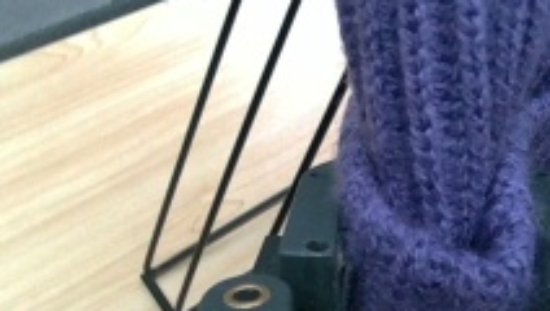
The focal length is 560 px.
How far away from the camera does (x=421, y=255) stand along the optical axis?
7.1 cm

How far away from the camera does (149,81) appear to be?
37.9cm

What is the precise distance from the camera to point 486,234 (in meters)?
0.073

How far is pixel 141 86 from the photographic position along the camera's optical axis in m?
0.377

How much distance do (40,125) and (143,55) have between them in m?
0.080

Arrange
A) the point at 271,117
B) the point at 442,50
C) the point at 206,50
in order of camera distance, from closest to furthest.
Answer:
the point at 442,50 < the point at 271,117 < the point at 206,50

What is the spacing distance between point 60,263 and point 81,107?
0.108 meters

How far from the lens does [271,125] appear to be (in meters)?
0.351

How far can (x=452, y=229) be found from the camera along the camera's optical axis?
0.073 m

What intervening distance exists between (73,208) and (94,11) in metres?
1.129

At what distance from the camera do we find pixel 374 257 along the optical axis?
75mm

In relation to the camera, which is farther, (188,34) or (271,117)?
(188,34)

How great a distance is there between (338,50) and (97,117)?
162 mm

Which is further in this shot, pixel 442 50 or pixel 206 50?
pixel 206 50

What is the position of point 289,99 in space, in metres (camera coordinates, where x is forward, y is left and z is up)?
(0.364, -0.010, 0.036)

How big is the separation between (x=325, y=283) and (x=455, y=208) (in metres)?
0.020

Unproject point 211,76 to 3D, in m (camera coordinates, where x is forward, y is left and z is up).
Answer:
(0.227, 0.024, 0.031)

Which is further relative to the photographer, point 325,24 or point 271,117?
point 325,24

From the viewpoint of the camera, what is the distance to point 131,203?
32.0 cm

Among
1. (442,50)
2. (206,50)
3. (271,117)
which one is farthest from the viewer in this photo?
(206,50)

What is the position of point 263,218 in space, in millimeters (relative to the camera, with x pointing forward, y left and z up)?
(308, 5, -34)

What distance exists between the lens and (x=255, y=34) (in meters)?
0.406

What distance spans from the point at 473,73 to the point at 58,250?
277mm
